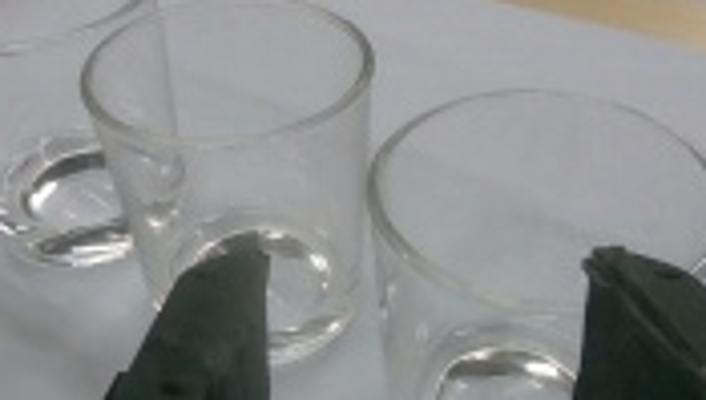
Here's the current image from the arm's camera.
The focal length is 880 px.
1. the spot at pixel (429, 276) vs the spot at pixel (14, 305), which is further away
The spot at pixel (14, 305).
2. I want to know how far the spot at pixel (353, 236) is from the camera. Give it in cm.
About 24.0 cm.
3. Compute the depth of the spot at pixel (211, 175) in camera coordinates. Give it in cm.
About 20.2 cm.
